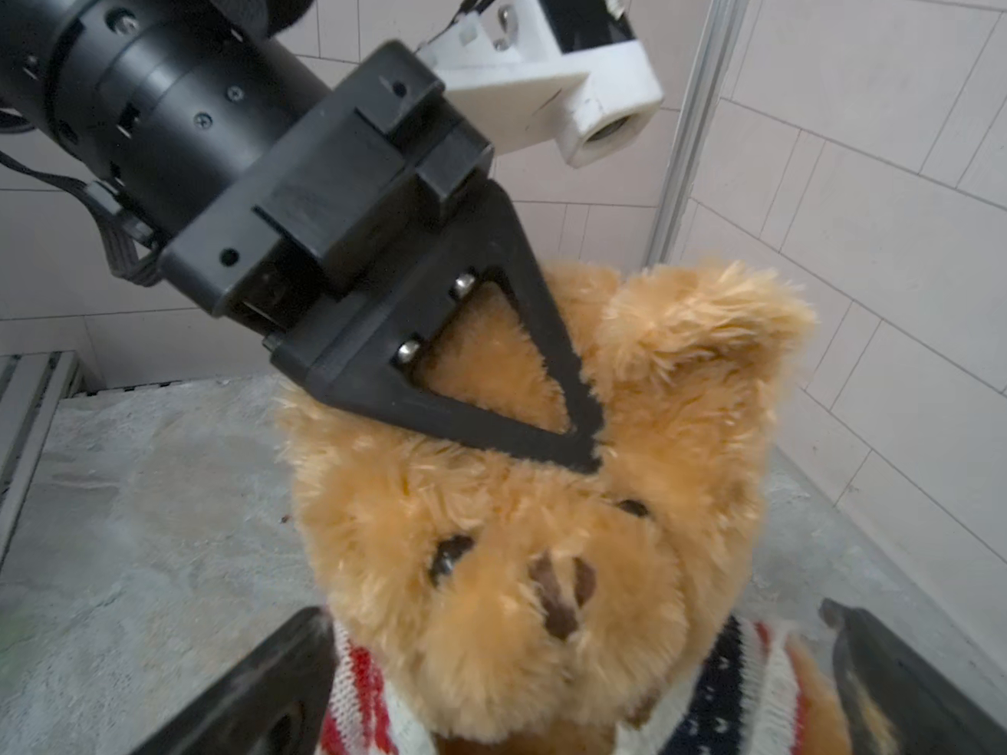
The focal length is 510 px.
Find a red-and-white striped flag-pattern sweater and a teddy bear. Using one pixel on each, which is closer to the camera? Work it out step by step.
Red-and-white striped flag-pattern sweater: at (729, 719), depth ≈ 14.1 cm
Teddy bear: at (534, 591), depth ≈ 10.9 cm
Comparison: 10.9 < 14.1
Answer: teddy bear
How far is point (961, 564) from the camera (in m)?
0.507
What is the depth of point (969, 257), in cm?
47.6
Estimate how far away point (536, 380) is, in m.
0.145
